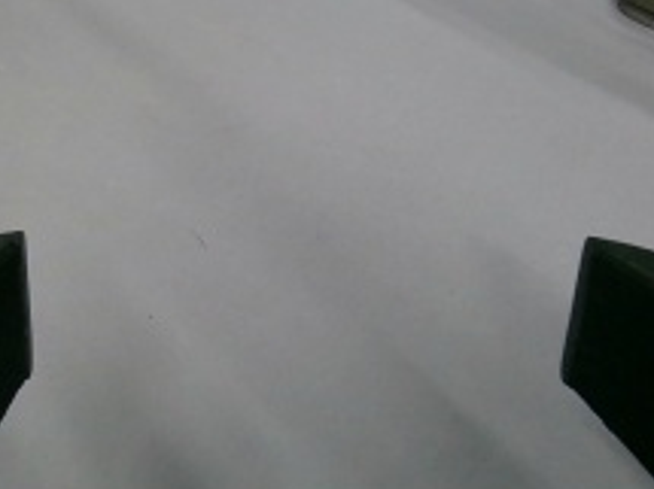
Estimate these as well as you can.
Q: Point column 65, row 280 vs point column 594, row 353: is the first one farther from the camera? (yes/no)
A: yes
Q: Can you estimate how far point column 354, row 34 is from point column 482, row 414?
A: roughly 0.106 m
Q: point column 354, row 34 or point column 244, row 356 nearer to camera
A: Point column 244, row 356 is closest.
